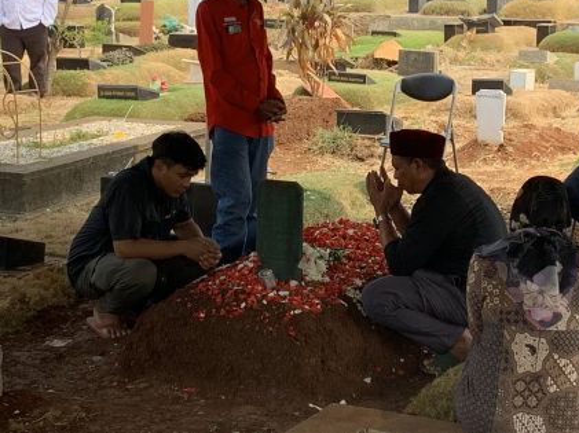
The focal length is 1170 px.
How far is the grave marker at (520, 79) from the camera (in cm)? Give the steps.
Opposite edges: (508, 79), (535, 79)
True size across the view ≈ 32.4 cm
Apparent size = 535 - 508 = 27 px
Distance from the camera = focal length * true size / apparent size = 1170 * 32.4 / 27 = 1404.0 cm
